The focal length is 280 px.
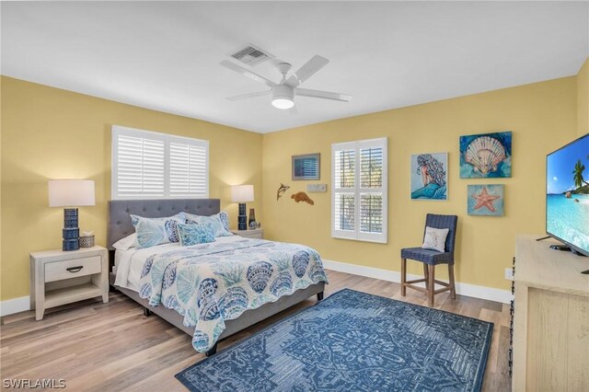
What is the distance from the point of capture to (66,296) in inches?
124

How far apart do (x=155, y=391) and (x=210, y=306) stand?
0.63 metres

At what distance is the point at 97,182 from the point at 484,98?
514 centimetres

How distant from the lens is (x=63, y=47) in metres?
2.47

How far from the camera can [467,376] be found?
6.71 ft

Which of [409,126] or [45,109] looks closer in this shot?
[45,109]

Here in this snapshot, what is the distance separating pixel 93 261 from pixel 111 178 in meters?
1.17

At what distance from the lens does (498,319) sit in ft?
9.71

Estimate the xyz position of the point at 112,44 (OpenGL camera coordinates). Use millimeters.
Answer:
(-1565, 1303, -2416)

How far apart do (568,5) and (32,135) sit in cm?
510

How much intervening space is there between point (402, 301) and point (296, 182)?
9.39 ft

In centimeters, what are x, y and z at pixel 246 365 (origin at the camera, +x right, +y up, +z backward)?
(-37, -131, -217)

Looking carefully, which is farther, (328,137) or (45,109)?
(328,137)

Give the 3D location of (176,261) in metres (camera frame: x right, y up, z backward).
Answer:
(-1.17, -0.65, -2.77)

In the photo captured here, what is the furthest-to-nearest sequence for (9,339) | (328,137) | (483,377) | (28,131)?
(328,137) → (28,131) → (9,339) → (483,377)

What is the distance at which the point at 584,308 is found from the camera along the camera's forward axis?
1.16 metres

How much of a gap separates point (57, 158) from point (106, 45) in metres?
1.81

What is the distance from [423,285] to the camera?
4.00 metres

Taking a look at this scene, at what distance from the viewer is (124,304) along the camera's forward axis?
3.41m

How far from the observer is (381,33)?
7.36 feet

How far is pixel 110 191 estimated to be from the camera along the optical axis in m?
3.86

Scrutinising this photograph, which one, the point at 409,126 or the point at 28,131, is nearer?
the point at 28,131

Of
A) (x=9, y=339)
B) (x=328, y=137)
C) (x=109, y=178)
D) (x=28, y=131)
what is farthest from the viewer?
(x=328, y=137)
